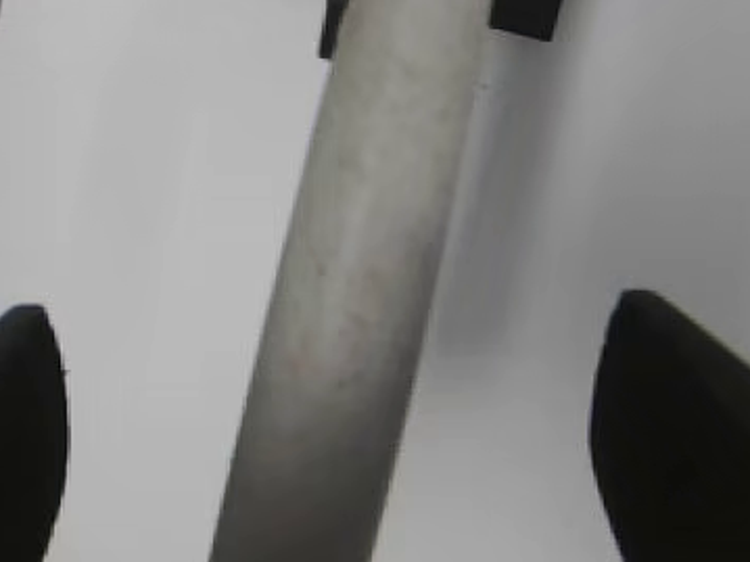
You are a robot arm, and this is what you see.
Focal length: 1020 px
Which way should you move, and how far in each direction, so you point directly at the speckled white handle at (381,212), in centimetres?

0.5 cm right / 2.4 cm up.

